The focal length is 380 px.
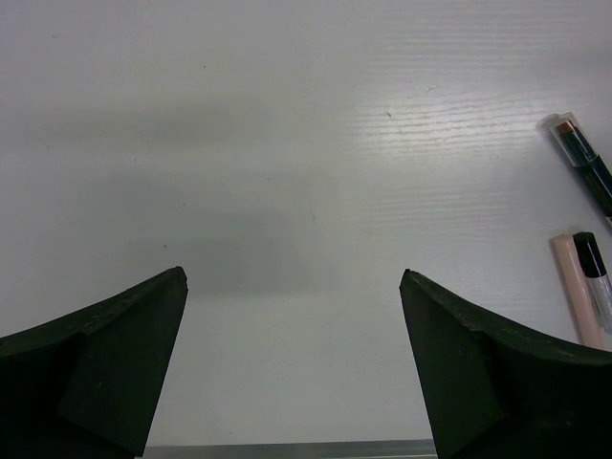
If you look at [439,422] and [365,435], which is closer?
[439,422]

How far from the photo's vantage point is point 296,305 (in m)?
0.308

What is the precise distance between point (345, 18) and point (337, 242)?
0.523 ft

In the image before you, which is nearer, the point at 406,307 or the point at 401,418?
the point at 406,307

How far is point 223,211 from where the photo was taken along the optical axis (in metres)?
0.289

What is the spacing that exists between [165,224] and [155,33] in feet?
0.446

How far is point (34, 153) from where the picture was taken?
279 millimetres

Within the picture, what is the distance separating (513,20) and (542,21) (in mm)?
20

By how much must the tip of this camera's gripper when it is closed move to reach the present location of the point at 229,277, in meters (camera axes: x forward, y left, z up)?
(0.153, 0.058, -0.020)

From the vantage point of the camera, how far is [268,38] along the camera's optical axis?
0.258m

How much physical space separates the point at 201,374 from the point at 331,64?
0.896 ft

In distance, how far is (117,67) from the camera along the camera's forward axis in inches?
10.37

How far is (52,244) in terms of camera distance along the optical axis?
296 mm

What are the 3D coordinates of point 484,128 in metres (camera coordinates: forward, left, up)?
(0.272, -0.128, 0.074)

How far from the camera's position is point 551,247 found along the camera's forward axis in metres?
0.293

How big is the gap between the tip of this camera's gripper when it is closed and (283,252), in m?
0.148

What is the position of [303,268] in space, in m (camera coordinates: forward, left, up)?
(0.300, 0.005, -0.030)

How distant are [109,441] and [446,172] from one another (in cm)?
25.9

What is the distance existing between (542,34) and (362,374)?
292 mm

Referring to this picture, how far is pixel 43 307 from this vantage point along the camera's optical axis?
1.017 feet

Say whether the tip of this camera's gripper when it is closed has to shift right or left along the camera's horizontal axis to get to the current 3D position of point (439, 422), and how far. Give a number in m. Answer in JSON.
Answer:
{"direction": "right", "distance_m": 0.044}

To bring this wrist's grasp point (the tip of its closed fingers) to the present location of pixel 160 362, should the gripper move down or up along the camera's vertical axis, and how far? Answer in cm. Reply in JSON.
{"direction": "down", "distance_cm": 2.6}

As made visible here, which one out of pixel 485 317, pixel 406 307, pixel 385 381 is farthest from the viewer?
pixel 385 381

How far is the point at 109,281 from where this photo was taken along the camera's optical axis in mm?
304

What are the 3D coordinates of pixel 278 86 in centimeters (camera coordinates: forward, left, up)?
(26.6, 2.2, 10.2)

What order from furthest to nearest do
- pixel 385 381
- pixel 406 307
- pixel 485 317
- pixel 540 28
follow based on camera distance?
pixel 385 381 → pixel 540 28 → pixel 406 307 → pixel 485 317

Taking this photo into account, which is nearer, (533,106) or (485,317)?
(485,317)
